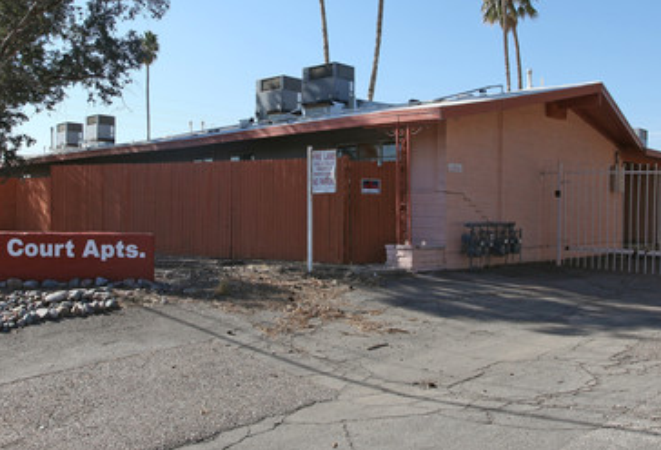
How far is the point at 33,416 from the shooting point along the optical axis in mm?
5610

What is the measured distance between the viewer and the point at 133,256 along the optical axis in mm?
10688

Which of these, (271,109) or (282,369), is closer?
(282,369)

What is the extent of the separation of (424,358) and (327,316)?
210cm

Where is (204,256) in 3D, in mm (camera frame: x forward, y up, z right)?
(15279, -694, -2839)

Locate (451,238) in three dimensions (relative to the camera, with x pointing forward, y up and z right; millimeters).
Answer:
(13577, -248, 2379)

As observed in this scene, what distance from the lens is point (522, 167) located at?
15.5m

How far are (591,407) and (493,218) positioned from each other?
30.6 feet

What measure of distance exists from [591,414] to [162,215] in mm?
12512

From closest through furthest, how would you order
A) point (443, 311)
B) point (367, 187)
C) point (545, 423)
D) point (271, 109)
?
point (545, 423) < point (443, 311) < point (367, 187) < point (271, 109)

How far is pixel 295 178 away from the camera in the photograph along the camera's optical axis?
13.8 m

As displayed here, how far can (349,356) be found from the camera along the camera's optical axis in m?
7.42

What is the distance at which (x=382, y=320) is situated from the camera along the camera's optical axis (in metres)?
9.13

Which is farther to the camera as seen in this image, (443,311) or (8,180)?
(8,180)

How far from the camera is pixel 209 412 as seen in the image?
5.63 meters

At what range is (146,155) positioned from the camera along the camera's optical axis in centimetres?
2081

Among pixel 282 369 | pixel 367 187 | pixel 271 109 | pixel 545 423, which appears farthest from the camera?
pixel 271 109

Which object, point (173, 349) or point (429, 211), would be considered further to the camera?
point (429, 211)

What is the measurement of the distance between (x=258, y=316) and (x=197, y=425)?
3685 mm

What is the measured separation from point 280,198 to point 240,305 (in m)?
4.80

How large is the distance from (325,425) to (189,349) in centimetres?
265

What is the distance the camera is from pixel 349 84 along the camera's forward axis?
17.6 meters

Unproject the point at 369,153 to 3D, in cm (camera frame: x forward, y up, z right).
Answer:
(1474, 158, 84)
